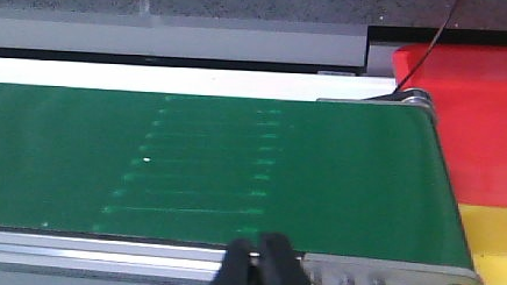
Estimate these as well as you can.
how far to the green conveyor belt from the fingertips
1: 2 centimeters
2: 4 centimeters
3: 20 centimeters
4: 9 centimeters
3
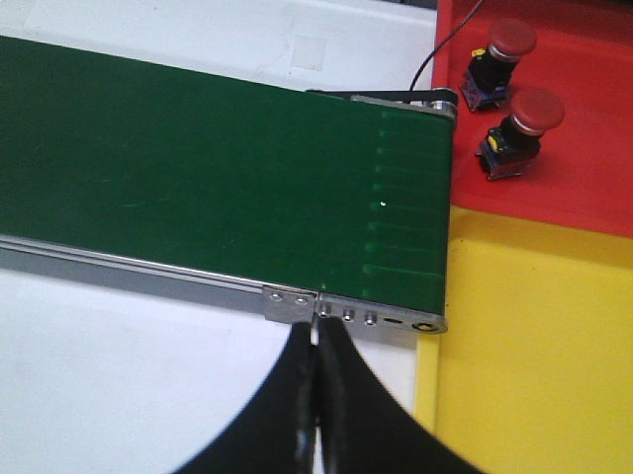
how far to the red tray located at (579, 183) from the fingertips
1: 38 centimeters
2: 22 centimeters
1
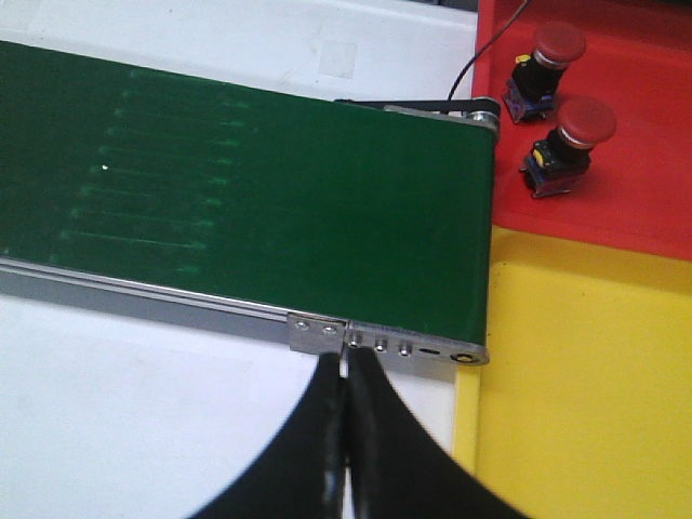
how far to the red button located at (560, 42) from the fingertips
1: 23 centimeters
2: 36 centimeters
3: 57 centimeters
2
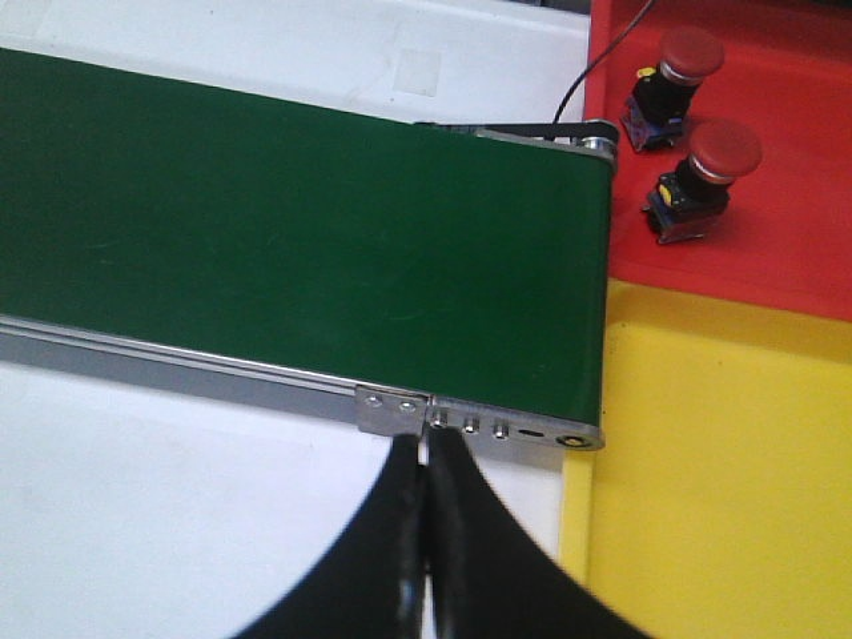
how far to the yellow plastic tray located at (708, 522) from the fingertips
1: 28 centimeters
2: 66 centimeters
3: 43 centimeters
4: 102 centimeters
1
